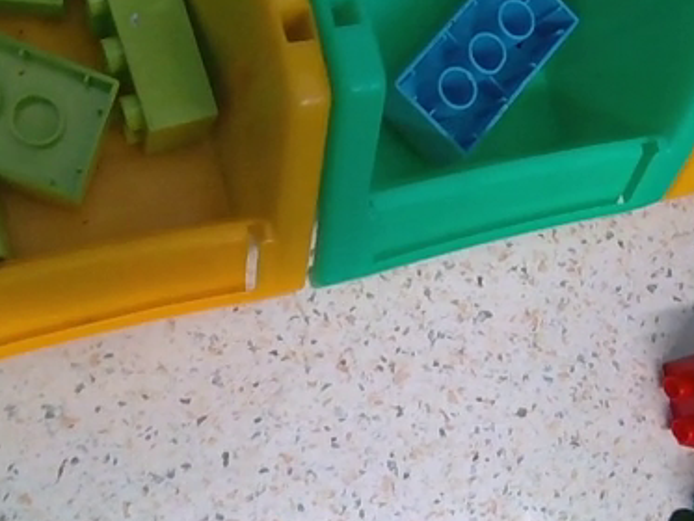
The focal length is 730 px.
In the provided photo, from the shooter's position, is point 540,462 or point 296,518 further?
point 540,462

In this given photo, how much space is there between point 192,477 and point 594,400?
0.476 ft

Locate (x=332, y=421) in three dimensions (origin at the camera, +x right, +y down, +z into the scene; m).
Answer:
(-0.005, 0.052, 0.232)

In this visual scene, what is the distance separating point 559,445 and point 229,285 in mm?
139

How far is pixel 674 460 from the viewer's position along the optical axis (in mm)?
274

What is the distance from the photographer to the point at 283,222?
0.179 m

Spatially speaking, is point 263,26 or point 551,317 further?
point 551,317

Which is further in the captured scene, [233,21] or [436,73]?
[436,73]

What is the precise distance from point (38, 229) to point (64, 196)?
3.0 cm

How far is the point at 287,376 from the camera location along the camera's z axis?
22.8 centimetres

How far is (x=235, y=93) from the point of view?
186 mm

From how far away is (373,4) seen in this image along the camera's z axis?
241mm

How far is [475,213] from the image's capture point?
0.681 ft

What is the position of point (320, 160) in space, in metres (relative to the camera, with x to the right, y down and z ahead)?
(-0.006, -0.023, 0.167)

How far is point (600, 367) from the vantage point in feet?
0.872

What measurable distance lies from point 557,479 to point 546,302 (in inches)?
2.46

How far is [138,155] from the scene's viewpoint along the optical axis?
21.4 centimetres
